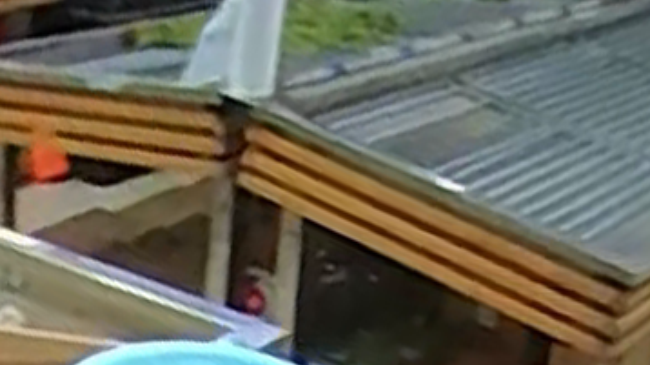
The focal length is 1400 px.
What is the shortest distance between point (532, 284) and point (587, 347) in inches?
9.47

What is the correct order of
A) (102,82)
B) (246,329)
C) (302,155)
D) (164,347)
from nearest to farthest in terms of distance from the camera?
(164,347)
(246,329)
(302,155)
(102,82)

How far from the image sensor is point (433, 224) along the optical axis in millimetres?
2582

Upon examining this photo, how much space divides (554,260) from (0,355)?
1106 mm

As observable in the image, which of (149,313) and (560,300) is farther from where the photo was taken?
(560,300)

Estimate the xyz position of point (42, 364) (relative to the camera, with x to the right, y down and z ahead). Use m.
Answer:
(-0.345, 0.222, 1.703)

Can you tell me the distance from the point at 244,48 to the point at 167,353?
47.81 inches

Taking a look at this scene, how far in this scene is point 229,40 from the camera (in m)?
2.742

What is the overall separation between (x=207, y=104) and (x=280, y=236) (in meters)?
0.351

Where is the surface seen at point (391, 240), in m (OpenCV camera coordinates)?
(0.130, 0.114, 2.741)

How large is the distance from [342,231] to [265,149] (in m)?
0.271

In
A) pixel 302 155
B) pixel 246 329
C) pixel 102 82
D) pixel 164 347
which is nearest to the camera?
pixel 164 347

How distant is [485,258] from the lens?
8.535 ft

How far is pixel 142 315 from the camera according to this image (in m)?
1.860

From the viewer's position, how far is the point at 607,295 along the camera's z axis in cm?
261.6

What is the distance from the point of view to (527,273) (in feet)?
8.486

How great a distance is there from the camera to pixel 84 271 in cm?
190.9

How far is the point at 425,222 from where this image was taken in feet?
8.404

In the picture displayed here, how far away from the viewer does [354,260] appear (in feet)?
9.698

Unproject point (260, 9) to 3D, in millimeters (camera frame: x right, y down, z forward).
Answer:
(-120, -321, 2627)

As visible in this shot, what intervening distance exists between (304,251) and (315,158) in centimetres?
37.6

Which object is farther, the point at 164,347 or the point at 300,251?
the point at 300,251

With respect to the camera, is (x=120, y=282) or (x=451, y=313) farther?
(x=451, y=313)
